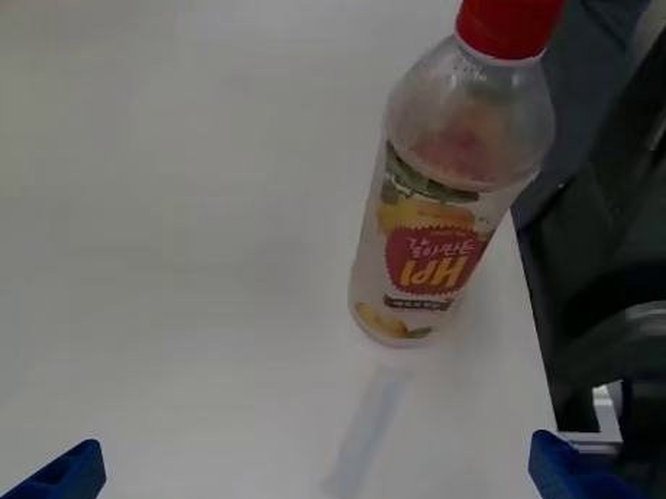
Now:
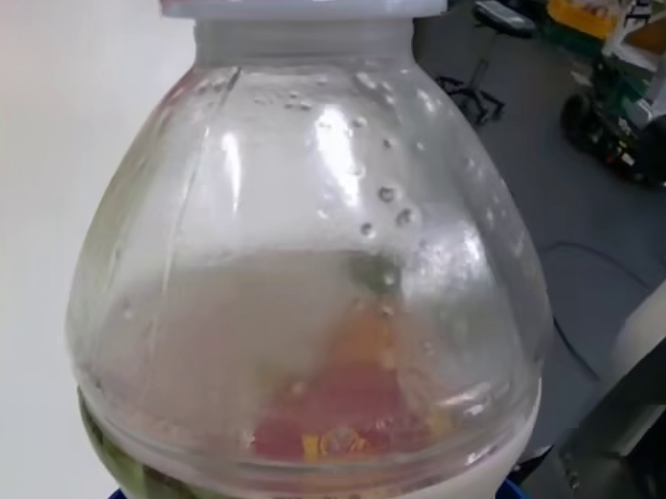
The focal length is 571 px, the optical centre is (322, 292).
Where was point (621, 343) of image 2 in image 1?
[635, 40]
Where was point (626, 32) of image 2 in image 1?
out of view
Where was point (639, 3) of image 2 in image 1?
out of view
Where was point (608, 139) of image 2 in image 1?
out of view
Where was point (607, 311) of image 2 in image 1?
out of view
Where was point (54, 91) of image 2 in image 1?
out of view
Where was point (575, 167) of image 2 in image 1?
out of view
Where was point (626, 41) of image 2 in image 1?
out of view
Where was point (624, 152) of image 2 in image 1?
out of view
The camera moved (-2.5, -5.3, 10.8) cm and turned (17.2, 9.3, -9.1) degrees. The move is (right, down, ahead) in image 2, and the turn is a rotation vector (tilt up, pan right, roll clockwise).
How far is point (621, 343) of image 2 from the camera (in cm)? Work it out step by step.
Same point in image 1: (635, 40)
Lens distortion: small
Corrected for the turn = (635, 40) rotated by (-17.2, -9.3, 9.1) degrees = (525, 273)
Shift in x = 525 - 621 = -96 px
Pixels from centre = 525 - 322 = 203 px
Depth = (focal length * move right - pixels from centre * move ahead) / shift = (571 * (-2.5) - 203 * 10.8) / (-96) = (-1427.5 - 2192.4) / (-96) = -3619.9 / (-96) = 37.7 cm
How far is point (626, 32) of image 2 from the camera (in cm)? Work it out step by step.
Same point in image 1: out of view, so can't triangulate
Estimated depth ~ 413.4 cm
